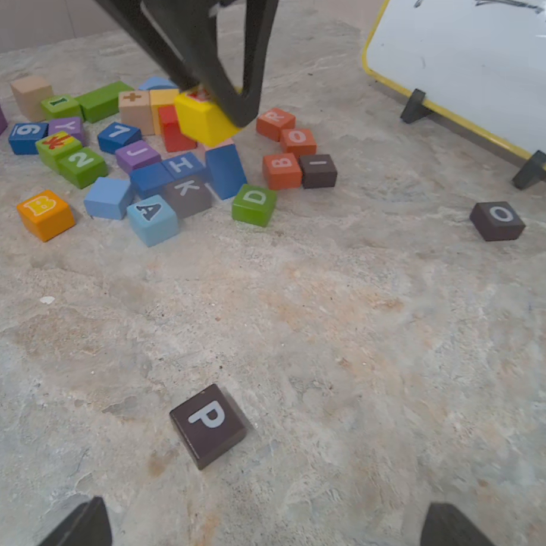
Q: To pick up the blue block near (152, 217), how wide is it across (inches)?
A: 1.3 in.
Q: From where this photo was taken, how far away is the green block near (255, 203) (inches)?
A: 13.2 in.
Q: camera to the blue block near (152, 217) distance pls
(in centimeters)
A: 31.2 cm.
